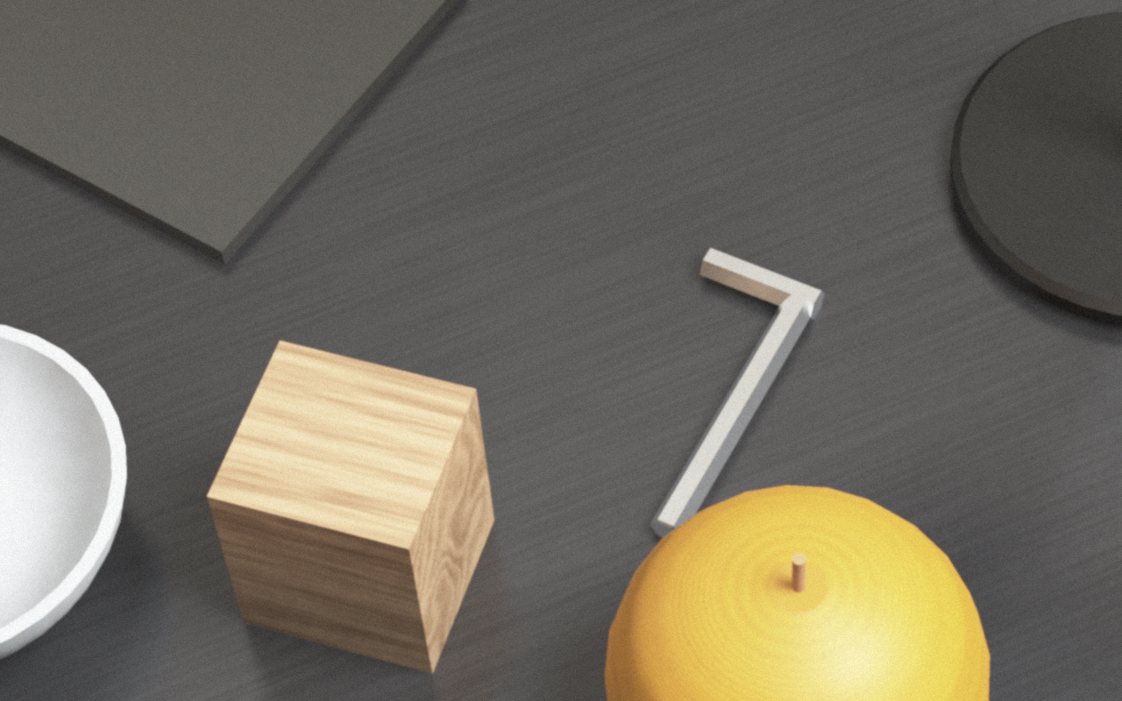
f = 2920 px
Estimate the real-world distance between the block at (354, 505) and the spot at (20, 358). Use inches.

4.0 inches

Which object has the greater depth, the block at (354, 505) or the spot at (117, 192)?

The spot at (117, 192)

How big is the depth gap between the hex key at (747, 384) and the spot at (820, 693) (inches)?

4.4 inches

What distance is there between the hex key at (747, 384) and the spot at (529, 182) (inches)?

3.2 inches

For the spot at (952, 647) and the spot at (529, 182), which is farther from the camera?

The spot at (529, 182)

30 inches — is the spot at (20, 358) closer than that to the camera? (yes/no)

Yes

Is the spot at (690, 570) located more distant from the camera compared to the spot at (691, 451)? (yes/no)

No

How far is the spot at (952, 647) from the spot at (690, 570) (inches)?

2.0 inches

